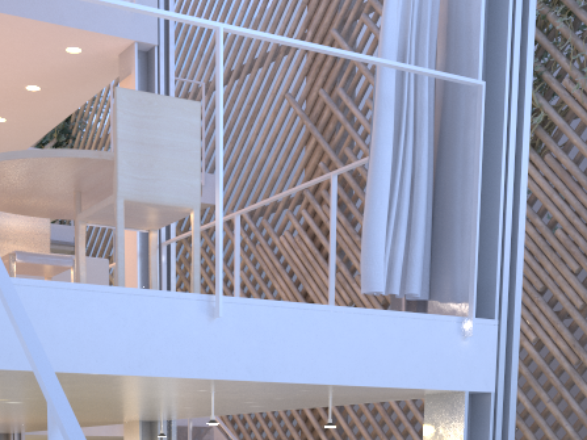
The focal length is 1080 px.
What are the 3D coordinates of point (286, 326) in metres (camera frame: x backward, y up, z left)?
(-2.36, -0.21, 0.01)

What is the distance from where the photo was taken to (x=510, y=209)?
2.74 metres

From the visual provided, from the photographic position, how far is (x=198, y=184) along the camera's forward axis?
2.48m

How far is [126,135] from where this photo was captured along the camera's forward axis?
2412 millimetres

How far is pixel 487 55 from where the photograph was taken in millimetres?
2845

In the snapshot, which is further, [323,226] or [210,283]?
[210,283]

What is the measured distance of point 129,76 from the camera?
14.6 ft

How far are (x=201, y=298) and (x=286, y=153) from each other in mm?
4147

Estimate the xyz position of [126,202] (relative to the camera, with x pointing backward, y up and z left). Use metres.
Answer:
(-2.40, 0.03, 0.34)

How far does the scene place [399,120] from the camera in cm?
277

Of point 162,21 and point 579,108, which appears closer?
point 162,21

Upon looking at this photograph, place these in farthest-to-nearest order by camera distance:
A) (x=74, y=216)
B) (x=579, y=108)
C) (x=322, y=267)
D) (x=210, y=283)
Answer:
(x=210, y=283) > (x=322, y=267) > (x=579, y=108) > (x=74, y=216)

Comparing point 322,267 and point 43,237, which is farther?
point 322,267

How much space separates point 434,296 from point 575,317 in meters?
2.03

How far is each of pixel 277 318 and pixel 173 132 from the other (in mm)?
437

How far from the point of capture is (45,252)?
326 cm

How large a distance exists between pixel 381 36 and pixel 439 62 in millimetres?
187

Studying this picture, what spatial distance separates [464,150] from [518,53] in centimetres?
24

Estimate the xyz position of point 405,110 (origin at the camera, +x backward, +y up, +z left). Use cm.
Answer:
(-275, 22, -25)

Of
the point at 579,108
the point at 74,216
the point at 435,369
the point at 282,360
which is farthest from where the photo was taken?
the point at 579,108

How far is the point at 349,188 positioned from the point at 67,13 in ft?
6.69

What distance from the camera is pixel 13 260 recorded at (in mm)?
2980

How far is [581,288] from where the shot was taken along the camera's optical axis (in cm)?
462
